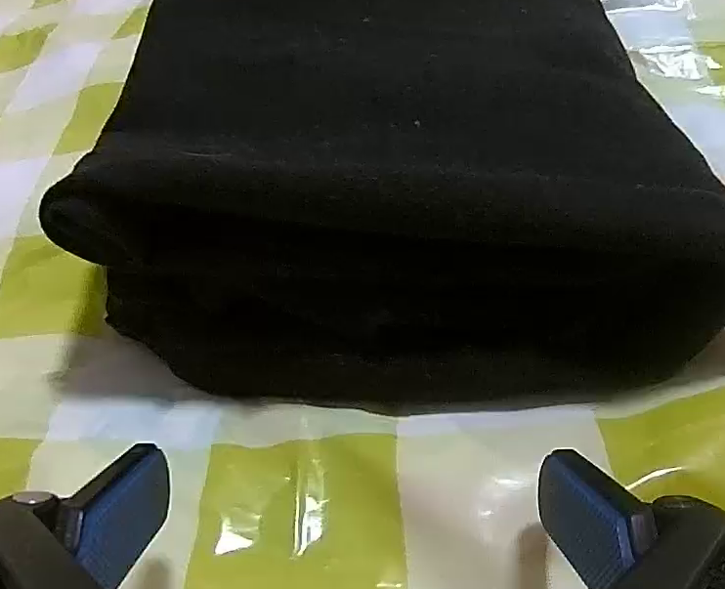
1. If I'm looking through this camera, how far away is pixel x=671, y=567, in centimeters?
7.8 centimeters
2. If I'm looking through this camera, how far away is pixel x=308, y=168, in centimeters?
18.7 centimeters
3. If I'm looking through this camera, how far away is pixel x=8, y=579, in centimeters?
7.6 centimeters
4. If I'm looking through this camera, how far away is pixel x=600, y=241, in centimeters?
17.5 centimeters
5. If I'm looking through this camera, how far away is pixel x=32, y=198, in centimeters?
30.5 centimeters
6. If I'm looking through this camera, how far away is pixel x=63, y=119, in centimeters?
34.5 centimeters
